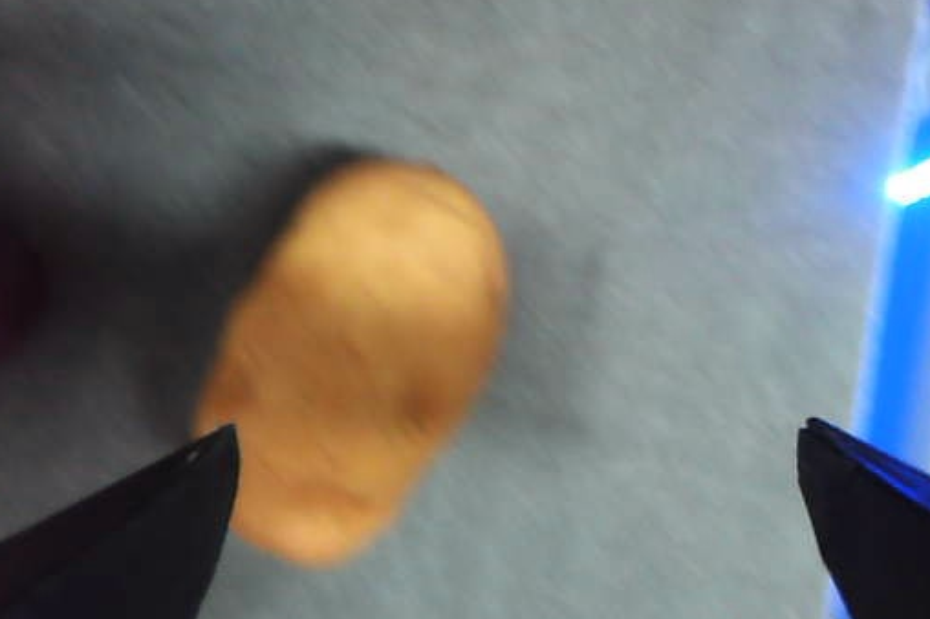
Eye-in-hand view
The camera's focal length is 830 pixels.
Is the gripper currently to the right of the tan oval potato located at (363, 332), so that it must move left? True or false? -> True
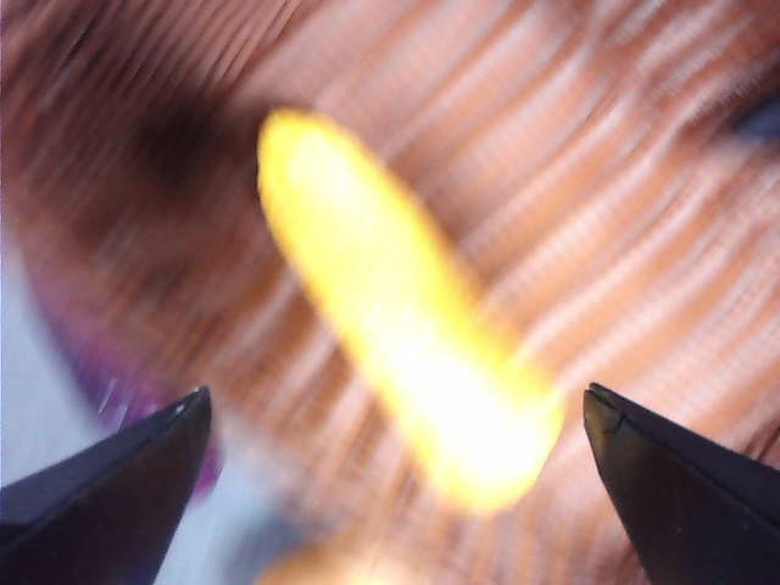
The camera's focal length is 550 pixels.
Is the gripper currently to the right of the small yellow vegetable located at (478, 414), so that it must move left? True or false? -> False
